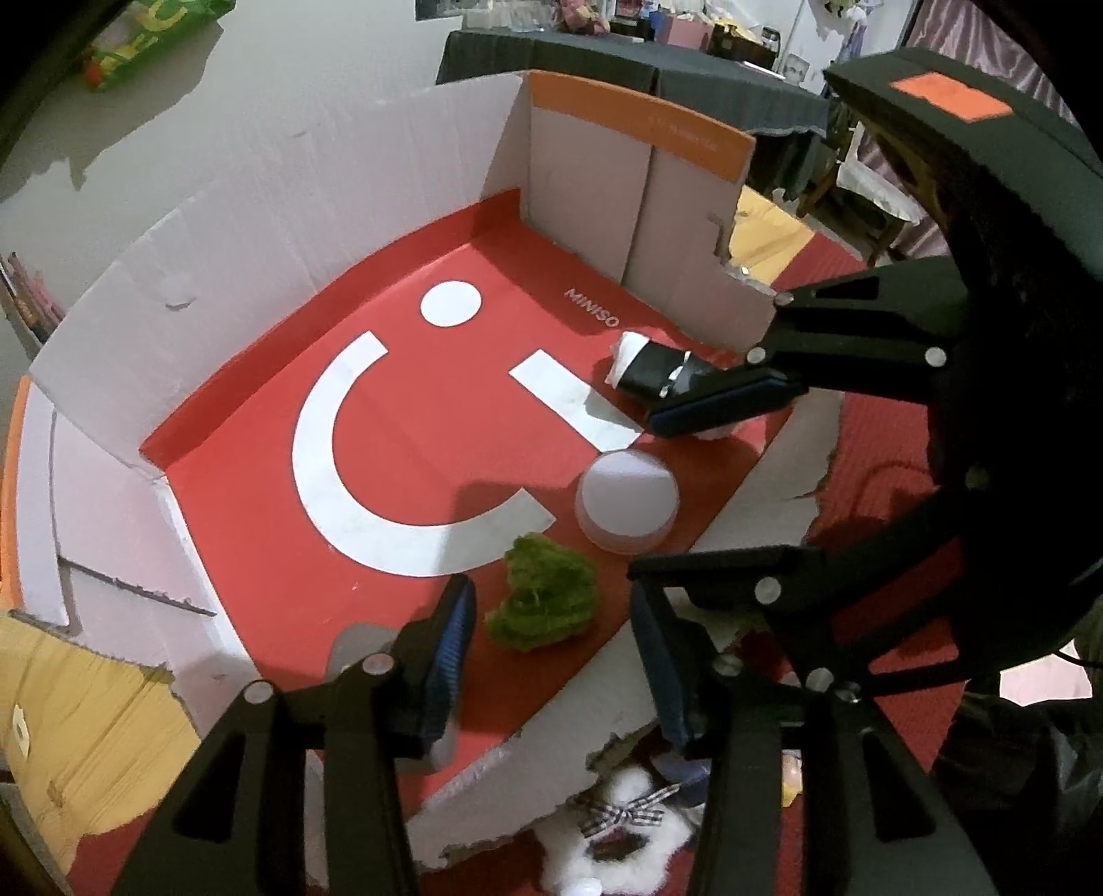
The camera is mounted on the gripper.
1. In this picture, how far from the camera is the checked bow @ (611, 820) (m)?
Roughly 0.110 m.
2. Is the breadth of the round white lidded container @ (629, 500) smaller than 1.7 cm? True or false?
false
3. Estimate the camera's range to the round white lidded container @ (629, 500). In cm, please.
Roughly 15.2 cm from the viewpoint.
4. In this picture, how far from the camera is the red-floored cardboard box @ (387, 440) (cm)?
Its depth is about 17.2 cm.
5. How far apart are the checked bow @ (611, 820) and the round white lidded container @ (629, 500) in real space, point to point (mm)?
Around 118 mm, point to point.
